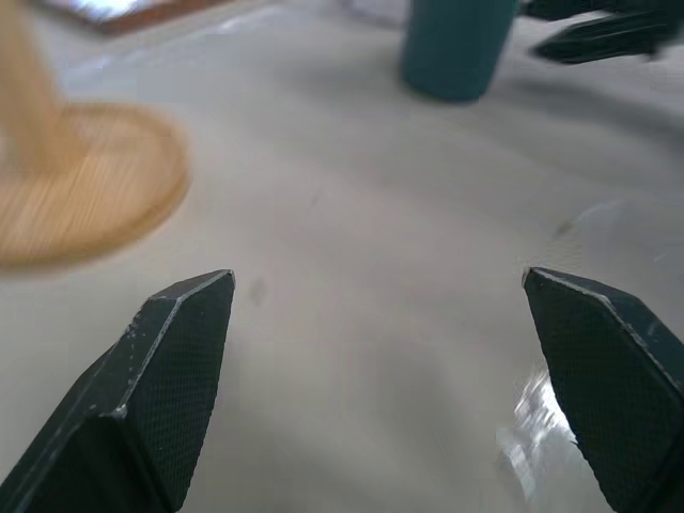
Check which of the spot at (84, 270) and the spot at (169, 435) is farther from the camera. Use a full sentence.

Of the spot at (84, 270) and the spot at (169, 435), the one sitting further away is the spot at (84, 270).

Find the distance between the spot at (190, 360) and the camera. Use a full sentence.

From where the picture was taken, the spot at (190, 360) is about 0.075 m away.

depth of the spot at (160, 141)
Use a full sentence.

The distance between the lens and the spot at (160, 141) is 0.231 m.

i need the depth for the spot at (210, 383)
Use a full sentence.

Seen from the camera, the spot at (210, 383) lies at a depth of 0.084 m.

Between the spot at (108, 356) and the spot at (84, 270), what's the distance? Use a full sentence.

The distance separating the spot at (108, 356) and the spot at (84, 270) is roughly 0.136 m.

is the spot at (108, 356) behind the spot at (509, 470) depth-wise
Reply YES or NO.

NO.

